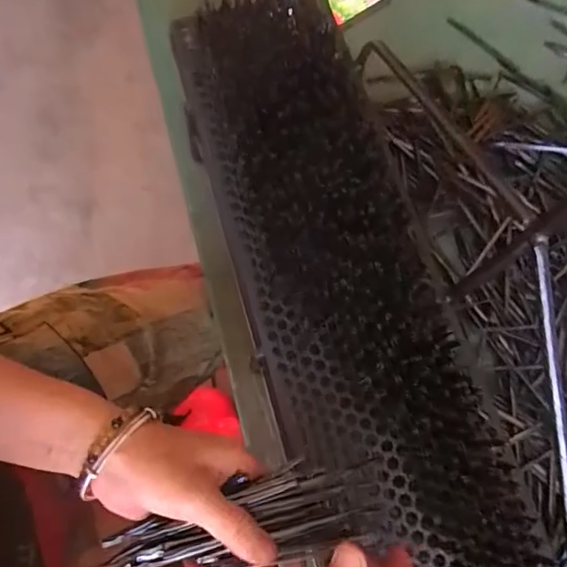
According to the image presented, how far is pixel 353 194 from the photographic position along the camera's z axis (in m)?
0.365

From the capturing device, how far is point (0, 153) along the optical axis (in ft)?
3.946

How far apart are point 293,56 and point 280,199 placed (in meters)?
0.121

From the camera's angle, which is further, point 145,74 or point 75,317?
point 145,74

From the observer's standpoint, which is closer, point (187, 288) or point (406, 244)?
point (406, 244)

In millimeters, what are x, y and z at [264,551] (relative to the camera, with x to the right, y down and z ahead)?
(-11, 153, 281)

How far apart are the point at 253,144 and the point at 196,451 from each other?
222 millimetres

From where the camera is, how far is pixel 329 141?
37.6 cm

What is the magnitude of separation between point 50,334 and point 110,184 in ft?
2.353

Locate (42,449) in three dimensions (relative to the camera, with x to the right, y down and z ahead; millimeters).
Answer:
(-144, 99, 293)

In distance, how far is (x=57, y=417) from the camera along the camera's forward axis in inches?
11.22

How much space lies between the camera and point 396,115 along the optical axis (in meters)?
0.503

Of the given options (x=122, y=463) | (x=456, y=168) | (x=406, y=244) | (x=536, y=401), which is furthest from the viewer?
(x=456, y=168)

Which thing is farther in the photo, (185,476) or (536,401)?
(536,401)

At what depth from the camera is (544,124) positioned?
20.43 inches

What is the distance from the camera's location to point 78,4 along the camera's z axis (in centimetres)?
138.2

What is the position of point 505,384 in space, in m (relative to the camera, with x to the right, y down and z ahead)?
(0.190, 0.086, 0.430)

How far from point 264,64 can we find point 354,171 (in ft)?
0.368

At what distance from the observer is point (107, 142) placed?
1251mm

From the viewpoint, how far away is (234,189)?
0.390 m

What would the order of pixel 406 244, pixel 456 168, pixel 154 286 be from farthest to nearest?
1. pixel 154 286
2. pixel 456 168
3. pixel 406 244

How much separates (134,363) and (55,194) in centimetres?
79.1

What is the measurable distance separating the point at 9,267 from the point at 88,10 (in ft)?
2.437
